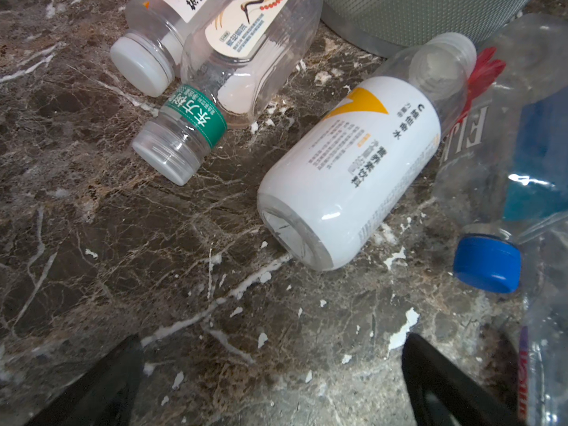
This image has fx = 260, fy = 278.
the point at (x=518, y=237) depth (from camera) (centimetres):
16
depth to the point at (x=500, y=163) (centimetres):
16
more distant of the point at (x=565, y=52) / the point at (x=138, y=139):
point at (x=565, y=52)
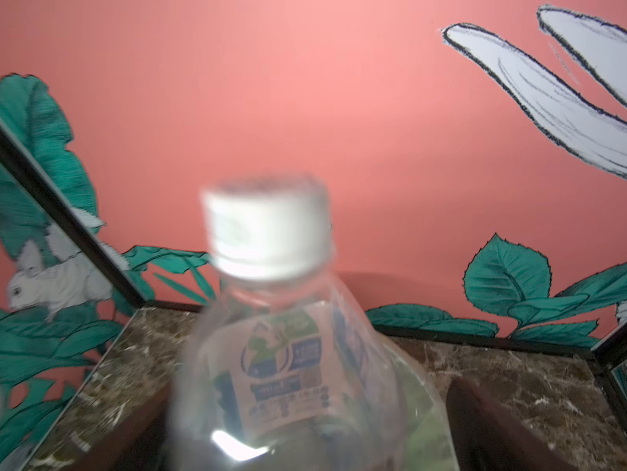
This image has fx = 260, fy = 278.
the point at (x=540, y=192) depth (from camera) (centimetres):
40
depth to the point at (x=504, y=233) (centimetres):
45
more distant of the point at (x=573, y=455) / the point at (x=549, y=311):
point at (x=549, y=311)
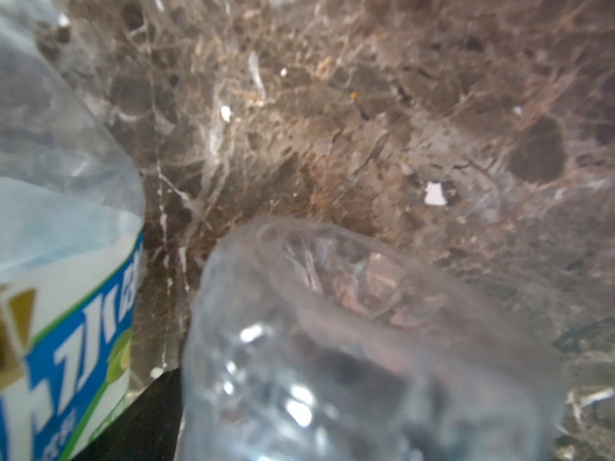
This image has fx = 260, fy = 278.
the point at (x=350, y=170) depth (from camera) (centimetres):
8
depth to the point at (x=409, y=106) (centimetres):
8
